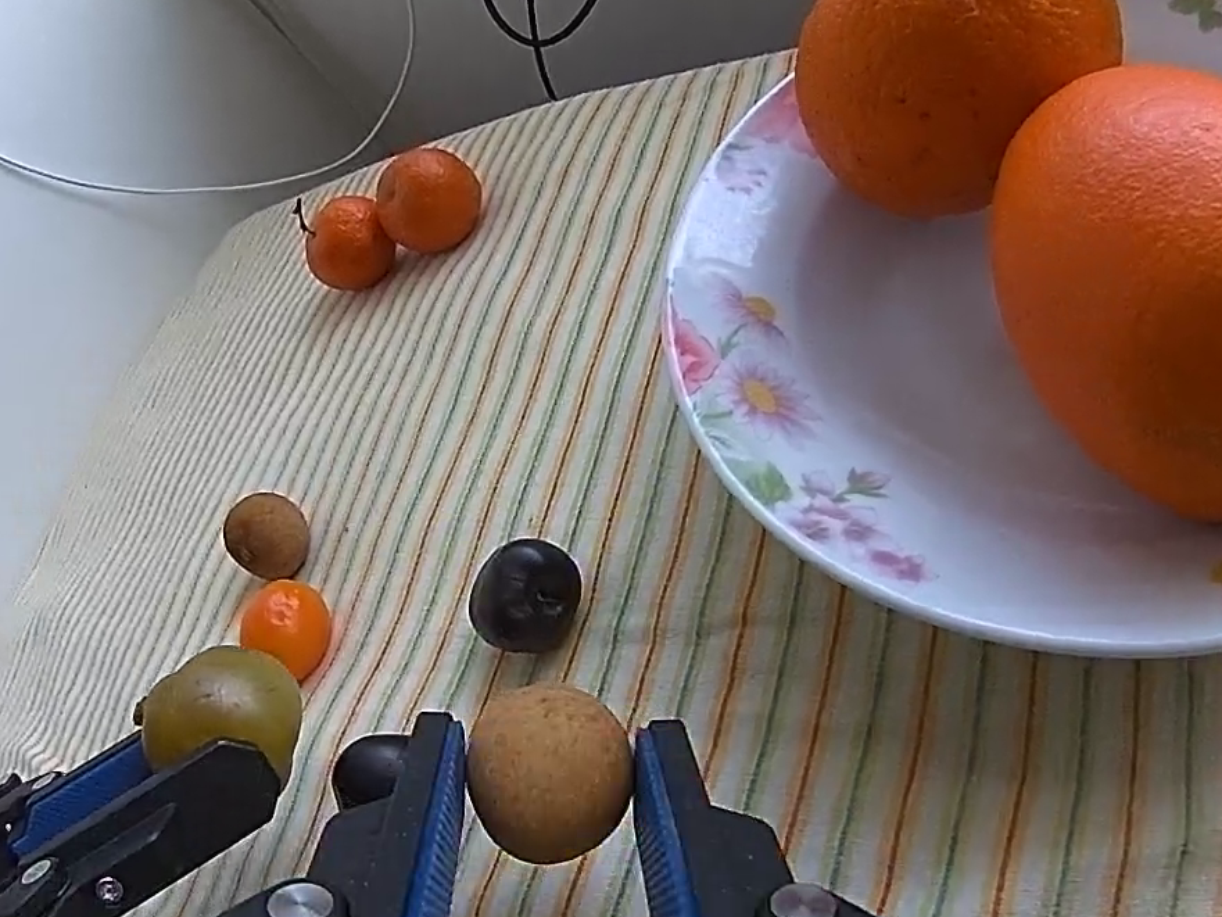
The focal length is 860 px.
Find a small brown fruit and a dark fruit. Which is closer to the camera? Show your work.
Small brown fruit: at (551, 755), depth: about 11.3 cm
Dark fruit: at (529, 580), depth: about 17.4 cm
Comparison: 11.3 < 17.4
Answer: small brown fruit
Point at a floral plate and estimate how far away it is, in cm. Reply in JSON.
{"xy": [845, 373], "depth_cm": 15.7}
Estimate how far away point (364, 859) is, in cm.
8.8
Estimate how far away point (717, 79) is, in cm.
26.3
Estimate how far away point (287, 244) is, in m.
0.394
